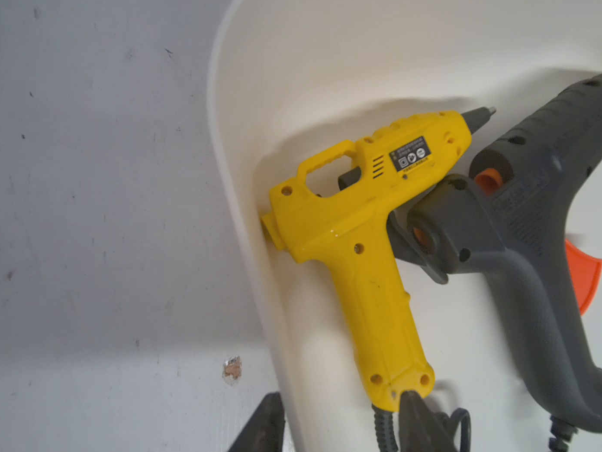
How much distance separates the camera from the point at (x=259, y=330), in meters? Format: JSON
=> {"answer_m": 0.149}
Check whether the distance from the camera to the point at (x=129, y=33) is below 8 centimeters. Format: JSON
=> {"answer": false}
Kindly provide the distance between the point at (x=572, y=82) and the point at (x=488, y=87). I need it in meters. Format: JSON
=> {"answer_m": 0.053}
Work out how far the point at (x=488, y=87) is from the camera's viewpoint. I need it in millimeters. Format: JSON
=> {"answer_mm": 156}
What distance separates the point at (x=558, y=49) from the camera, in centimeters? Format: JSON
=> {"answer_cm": 15.3}
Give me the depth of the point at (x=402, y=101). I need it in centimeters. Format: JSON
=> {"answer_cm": 15.3}
